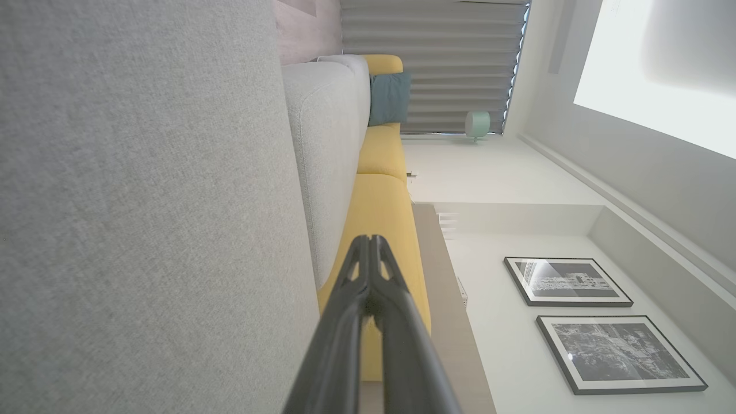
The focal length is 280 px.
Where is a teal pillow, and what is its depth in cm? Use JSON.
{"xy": [389, 85], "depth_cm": 262.0}
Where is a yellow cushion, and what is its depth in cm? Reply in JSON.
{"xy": [379, 211], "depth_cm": 134.4}
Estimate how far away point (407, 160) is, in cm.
288.2
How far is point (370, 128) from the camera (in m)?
2.699
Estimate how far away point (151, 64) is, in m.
0.150
